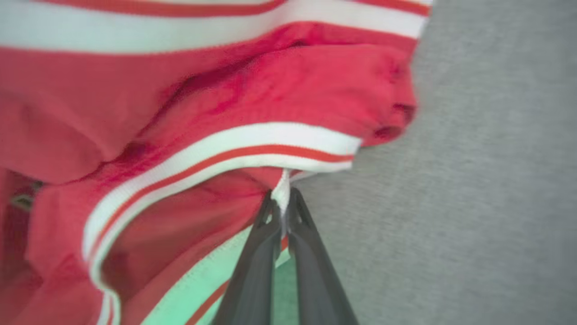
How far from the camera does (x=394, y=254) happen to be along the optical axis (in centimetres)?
10.1

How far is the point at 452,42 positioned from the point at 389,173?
0.07 metres

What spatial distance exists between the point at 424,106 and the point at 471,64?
29 mm

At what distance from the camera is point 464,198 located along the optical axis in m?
0.10

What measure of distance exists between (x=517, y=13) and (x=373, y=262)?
0.14 meters

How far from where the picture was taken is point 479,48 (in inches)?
3.87

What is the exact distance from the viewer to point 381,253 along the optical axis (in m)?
0.10

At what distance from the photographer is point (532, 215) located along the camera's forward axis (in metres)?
0.09

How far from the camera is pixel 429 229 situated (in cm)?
9.9

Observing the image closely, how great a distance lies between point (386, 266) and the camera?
0.10 m

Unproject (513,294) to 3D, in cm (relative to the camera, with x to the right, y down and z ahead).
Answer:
(10.3, 6.3, 9.4)

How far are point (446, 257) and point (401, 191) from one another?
1.39 inches

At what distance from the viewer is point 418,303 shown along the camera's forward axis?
0.323 ft

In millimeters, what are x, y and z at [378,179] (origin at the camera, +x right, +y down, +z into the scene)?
(43, 11, 103)

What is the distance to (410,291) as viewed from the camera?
0.10 metres

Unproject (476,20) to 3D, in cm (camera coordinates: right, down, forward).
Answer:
(8.8, -6.4, 9.9)

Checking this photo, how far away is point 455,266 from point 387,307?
0.04 metres

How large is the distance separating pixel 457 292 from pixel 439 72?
101mm
